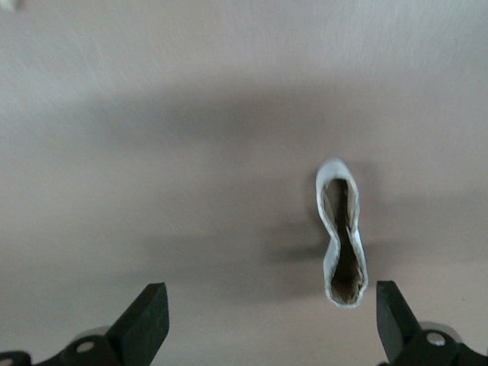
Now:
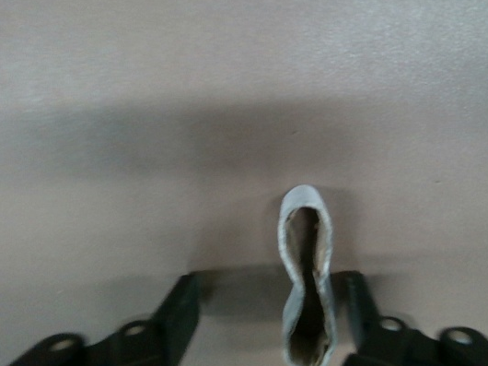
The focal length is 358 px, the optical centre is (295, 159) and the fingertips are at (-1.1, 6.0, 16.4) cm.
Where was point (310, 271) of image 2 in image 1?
[344, 228]
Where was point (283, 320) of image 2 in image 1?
[324, 266]
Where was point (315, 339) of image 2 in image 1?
[350, 283]
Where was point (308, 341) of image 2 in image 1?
[345, 285]
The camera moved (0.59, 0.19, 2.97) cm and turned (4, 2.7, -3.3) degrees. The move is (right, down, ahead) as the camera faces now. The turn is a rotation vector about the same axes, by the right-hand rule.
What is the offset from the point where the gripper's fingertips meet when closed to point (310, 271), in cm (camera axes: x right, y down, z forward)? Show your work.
Same point in image 1: (344, 228)
Lens distortion: small
Corrected for the turn = (344, 228) rotated by (-4, -2.7, 3.3) degrees = (323, 256)
Shift in y = 256 - 271 = -15 px
Pixels from centre = 256 - 159 = 97 px
Depth = (focal length × move down - pixels from centre × move ahead) / shift = (358 × 0.19 - 97 × 2.97) / (-15) = (68.02 - 288.09) / (-15) = -220.07 / (-15) = 14.7 cm
Right of the camera = (x - centre x) × depth / focal length = (310 - 295) × 14.7 / 358 = 0.6 cm
Down from the camera = (y - centre y) × depth / focal length = (271 - 159) × 14.7 / 358 = 4.6 cm
Offset = (right, down, depth) - fingertips = (0.6, 4.6, 14.7) - (-1.1, 6.0, 16.4) = (1.7, -1.4, -1.7) cm
Between the fingers? maybe
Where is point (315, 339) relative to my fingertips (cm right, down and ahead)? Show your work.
Same point in image 1: (350, 283)
Lens distortion: small
Corrected for the turn = (350, 283) rotated by (-4, -2.7, 3.3) degrees = (326, 313)
Shift in y = 313 - 339 = -26 px
Pixels from centre = 313 - 159 = 154 px
Depth = (focal length × move down - pixels from centre × move ahead) / shift = (358 × 0.19 - 154 × 2.97) / (-26) = (68.02 - 457.38) / (-26) = -389.36 / (-26) = 15.0 cm
Right of the camera = (x - centre x) × depth / focal length = (315 - 295) × 15.0 / 358 = 0.8 cm
Down from the camera = (y - centre y) × depth / focal length = (339 - 159) × 15.0 / 358 = 7.5 cm
Offset = (right, down, depth) - fingertips = (0.8, 7.5, 15.0) - (-1.1, 6.0, 16.4) = (1.9, 1.5, -1.4) cm
Between the fingers? maybe
